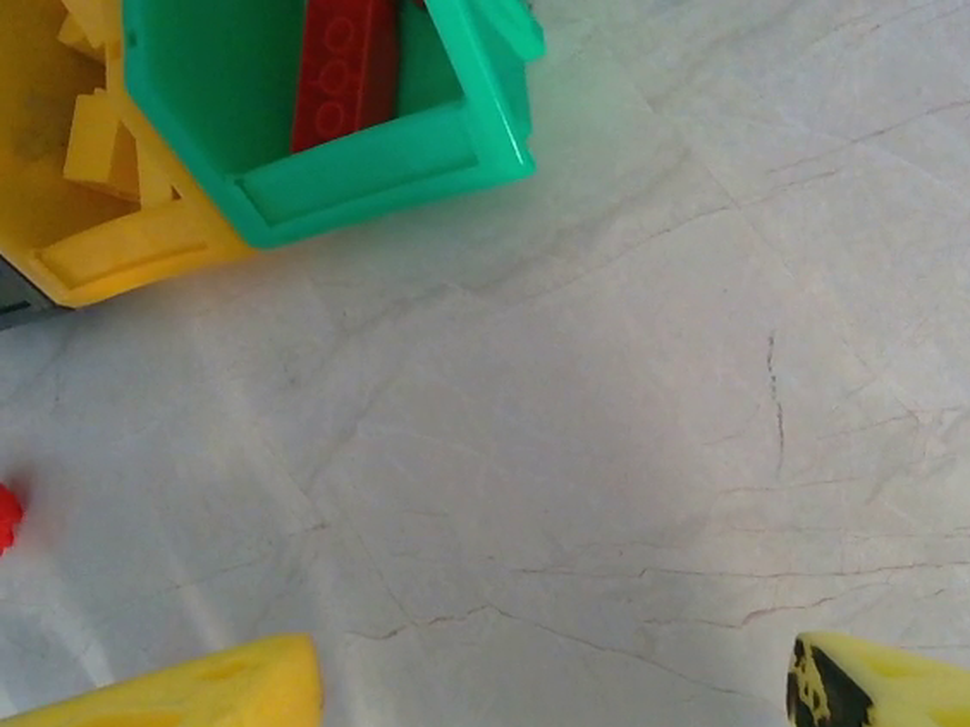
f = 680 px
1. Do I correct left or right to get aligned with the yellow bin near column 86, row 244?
left
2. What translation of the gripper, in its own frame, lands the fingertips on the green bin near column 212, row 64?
left 121 millimeters, then up 79 millimeters, then forward 203 millimeters
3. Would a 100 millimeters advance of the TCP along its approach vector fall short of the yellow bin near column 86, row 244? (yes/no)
yes
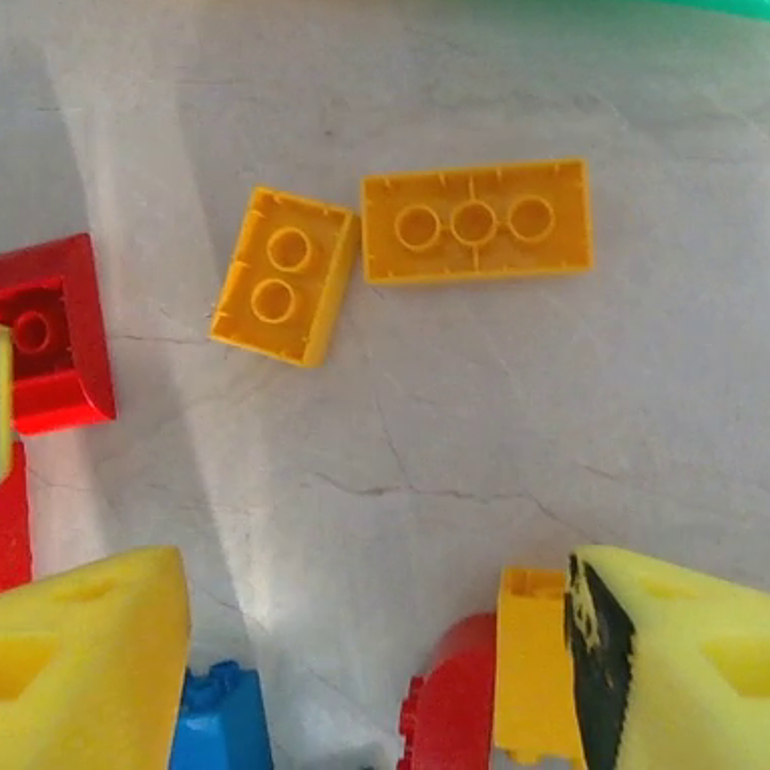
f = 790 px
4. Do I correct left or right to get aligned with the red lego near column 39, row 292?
left
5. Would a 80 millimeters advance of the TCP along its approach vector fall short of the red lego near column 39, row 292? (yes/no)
yes
